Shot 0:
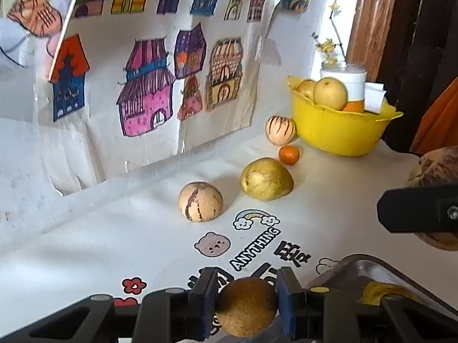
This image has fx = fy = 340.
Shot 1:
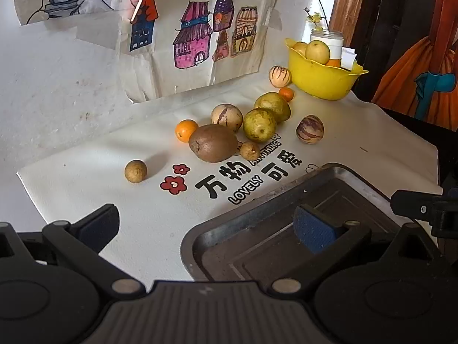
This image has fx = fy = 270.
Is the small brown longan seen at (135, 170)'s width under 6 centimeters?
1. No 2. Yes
2.
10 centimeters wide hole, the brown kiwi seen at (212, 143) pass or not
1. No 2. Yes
2.
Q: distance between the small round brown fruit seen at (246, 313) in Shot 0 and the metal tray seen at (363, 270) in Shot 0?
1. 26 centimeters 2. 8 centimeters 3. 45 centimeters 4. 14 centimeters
1.
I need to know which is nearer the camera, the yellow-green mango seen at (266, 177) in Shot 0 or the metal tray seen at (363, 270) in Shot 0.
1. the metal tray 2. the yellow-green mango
1.
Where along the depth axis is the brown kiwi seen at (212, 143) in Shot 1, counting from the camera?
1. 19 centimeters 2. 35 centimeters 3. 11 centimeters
2.
